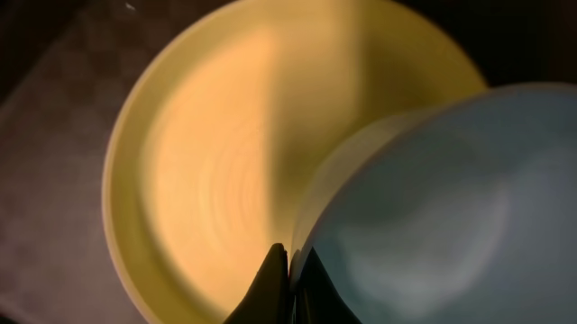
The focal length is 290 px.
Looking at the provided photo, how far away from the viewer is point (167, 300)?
0.144 m

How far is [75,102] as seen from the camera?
13.4cm

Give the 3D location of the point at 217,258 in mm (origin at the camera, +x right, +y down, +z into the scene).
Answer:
(-34, 49, 146)

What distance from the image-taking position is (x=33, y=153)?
0.135m

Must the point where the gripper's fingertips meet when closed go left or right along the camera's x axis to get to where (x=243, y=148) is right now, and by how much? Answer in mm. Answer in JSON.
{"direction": "left", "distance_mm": 20}

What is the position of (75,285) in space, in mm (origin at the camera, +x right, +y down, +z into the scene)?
(-107, 64, 147)

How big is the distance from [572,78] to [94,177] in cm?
26.0

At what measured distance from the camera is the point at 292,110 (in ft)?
0.464

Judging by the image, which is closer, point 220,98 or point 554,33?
point 220,98

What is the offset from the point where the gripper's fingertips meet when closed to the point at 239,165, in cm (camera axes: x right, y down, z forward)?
(-2.2, -3.3, 4.7)

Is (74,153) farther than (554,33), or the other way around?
(554,33)

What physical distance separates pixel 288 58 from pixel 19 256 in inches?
6.39

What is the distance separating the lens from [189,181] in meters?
0.140

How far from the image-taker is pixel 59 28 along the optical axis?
0.128m

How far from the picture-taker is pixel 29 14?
123mm

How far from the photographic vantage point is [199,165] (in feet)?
0.458

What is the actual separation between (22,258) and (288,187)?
0.135 m

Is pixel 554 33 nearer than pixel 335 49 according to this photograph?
No

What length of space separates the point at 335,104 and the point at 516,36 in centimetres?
10.7

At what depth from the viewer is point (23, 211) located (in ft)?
0.456

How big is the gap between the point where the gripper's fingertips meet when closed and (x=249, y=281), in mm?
63

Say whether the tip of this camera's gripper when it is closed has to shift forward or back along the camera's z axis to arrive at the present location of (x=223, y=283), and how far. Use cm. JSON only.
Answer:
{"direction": "forward", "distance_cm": 5.3}

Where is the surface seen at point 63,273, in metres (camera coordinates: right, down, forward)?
(-0.112, 0.057, 0.146)

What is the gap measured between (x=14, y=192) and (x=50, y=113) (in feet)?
0.136

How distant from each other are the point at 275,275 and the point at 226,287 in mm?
88
